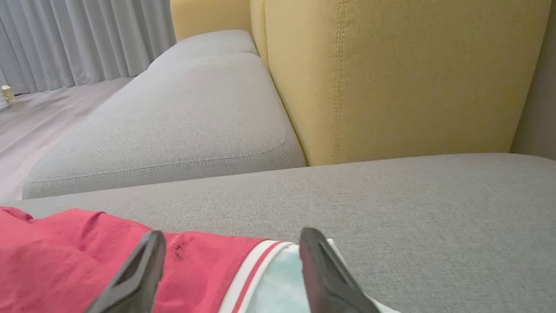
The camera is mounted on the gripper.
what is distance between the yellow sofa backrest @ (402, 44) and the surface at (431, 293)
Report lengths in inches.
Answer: 14.2 in
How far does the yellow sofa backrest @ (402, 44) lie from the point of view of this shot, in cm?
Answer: 49.7 cm
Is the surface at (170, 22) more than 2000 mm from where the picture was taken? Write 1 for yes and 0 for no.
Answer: 1
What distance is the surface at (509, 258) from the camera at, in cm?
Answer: 26.4 cm
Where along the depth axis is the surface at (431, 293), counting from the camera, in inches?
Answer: 9.1 in
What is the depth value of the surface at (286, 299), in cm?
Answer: 19.8 cm
